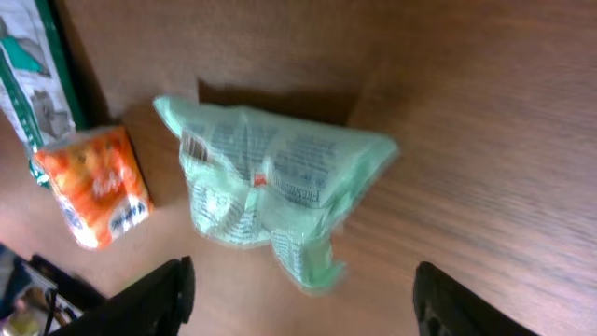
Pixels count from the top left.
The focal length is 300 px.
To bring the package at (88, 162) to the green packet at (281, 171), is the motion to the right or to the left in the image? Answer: right
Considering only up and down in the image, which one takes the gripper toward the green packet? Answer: up
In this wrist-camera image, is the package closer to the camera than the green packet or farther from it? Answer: farther
